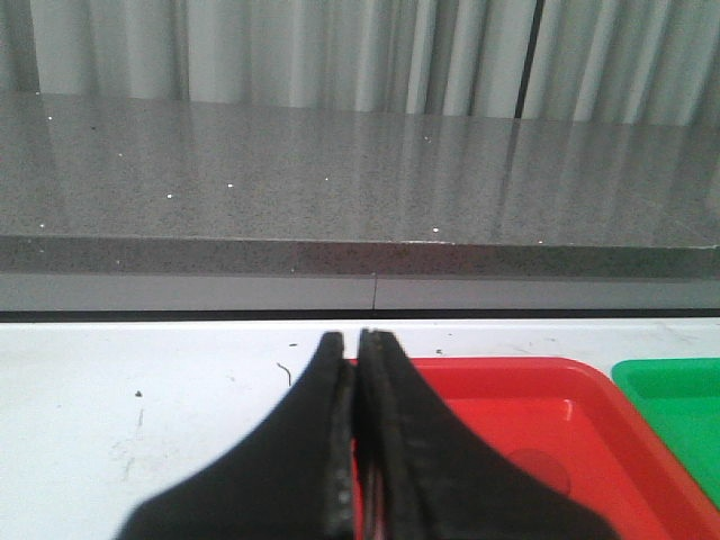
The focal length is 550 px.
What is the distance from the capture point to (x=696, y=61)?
1227mm

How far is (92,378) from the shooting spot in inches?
19.36

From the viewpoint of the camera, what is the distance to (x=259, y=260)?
56.2 centimetres

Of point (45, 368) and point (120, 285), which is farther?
point (120, 285)

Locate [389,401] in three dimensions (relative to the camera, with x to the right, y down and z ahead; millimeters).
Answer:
(5, 25, 88)

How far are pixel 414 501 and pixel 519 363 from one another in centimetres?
46.2

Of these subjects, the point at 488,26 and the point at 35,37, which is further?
the point at 488,26

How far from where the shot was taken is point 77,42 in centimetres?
104.6

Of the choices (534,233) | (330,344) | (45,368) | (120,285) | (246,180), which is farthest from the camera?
(246,180)

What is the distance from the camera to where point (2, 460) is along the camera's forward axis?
40.2 centimetres

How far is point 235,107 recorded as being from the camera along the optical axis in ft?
3.618

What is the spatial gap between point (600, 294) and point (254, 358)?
1.288 feet

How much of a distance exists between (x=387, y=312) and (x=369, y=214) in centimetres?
11.4

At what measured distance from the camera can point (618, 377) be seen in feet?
1.633

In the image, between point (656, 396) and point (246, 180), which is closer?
point (656, 396)

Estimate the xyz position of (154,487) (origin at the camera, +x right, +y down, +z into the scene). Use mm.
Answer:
(-145, 171, 391)

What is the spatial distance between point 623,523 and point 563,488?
111 millimetres

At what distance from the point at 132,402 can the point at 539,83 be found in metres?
1.047

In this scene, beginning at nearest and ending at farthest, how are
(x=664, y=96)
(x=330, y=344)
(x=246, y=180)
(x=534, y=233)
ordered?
(x=330, y=344), (x=534, y=233), (x=246, y=180), (x=664, y=96)

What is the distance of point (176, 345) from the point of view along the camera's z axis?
54.3cm

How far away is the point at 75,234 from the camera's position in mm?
532

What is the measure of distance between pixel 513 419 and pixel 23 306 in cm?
48.8

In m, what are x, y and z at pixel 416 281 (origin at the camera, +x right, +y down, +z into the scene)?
(0.061, 0.040, 0.602)
